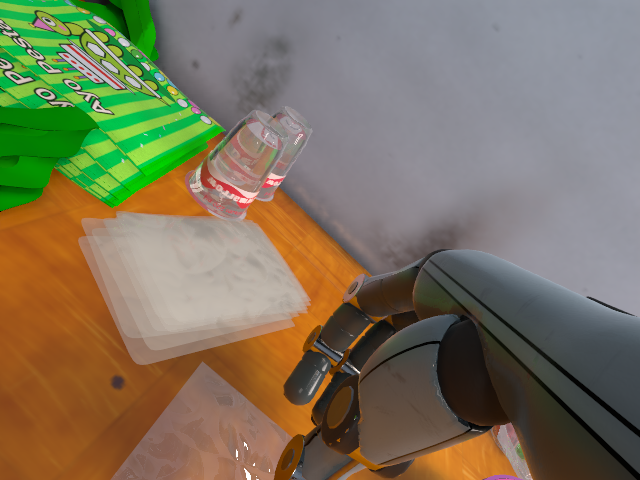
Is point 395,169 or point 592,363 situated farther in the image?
point 395,169

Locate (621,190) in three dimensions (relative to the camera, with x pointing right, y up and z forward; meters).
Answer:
(0.296, 0.049, 0.434)

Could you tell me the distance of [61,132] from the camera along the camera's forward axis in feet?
1.010

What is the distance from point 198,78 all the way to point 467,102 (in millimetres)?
305

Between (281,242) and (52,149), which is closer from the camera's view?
(52,149)

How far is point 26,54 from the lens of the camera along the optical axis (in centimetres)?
33.9

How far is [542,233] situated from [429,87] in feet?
0.635

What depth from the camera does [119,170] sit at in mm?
333

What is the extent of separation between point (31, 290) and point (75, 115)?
156mm

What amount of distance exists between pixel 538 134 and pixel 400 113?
13.8 cm

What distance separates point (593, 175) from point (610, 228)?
5.8 centimetres

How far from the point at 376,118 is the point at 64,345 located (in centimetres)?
36.8

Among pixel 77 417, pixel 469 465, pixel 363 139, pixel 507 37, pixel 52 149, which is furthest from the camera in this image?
pixel 363 139

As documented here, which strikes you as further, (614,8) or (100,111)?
(614,8)

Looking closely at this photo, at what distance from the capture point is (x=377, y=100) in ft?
1.547

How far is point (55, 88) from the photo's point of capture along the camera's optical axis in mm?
334

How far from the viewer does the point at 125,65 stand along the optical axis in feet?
1.458

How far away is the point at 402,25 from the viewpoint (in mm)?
443

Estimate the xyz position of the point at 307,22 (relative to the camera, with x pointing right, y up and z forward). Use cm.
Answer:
(-1.3, 23.0, 46.7)

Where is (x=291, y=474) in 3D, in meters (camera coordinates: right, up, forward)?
(-0.009, -0.076, 0.144)

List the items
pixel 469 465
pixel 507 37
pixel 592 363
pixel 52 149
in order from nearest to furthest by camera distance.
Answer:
pixel 592 363 → pixel 52 149 → pixel 469 465 → pixel 507 37

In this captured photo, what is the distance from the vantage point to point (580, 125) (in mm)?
427

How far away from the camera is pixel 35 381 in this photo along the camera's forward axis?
200 mm
